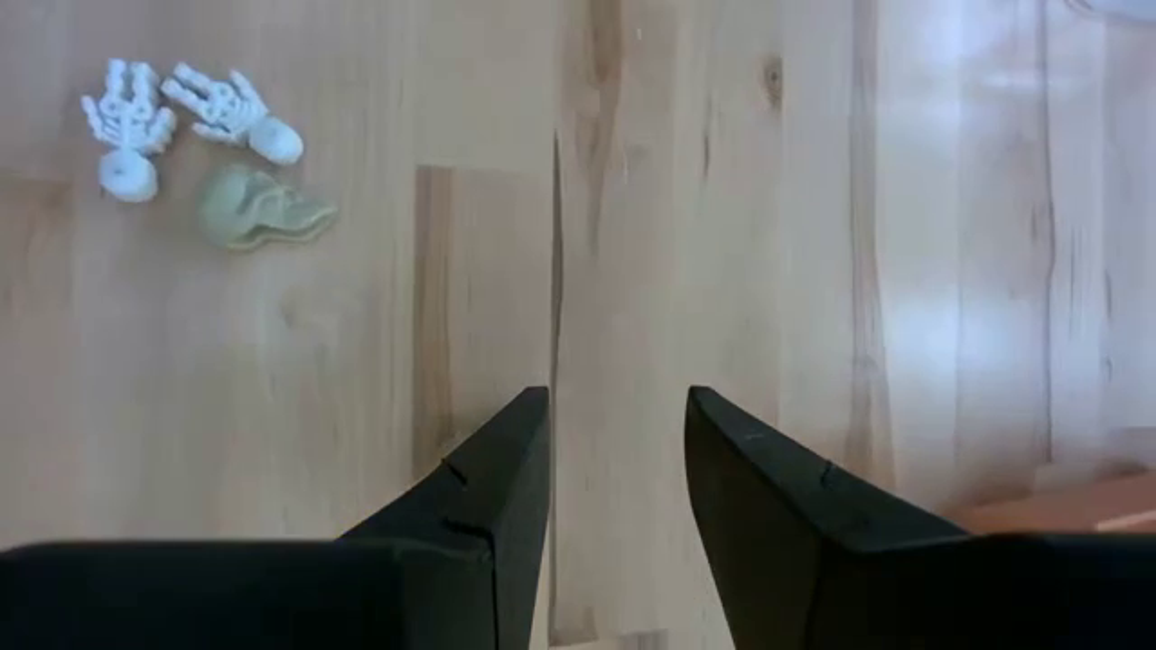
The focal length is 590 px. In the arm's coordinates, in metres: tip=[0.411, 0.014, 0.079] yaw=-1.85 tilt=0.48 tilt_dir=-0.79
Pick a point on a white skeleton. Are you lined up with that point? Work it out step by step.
White skeleton: at (230, 109)
Going straight down, the gripper lands at: (543, 390)
Offset right in the picture ≈ -0.089 m
Offset up in the picture ≈ 0.076 m
Picture right, in the arm's axes = (cos(yaw), sin(yaw)) = (cos(-1.85), sin(-1.85)) = (-0.276, -0.961)
Picture up, in the arm's axes = (-sin(yaw), cos(yaw)) = (0.961, -0.276)
Move = offset right · picture right + offset up · picture up = -0.089 · (-0.276, -0.961) + 0.076 · (0.961, -0.276) = (0.098, 0.065) m
Target = tip + move = (0.411, 0.014) + (0.098, 0.065) = (0.509, 0.079) m
Distance to move = √(0.098² + 0.065²) = 0.118 m
Lined up (within 0.02 m)? 0.118 ≥ 0.02, so no
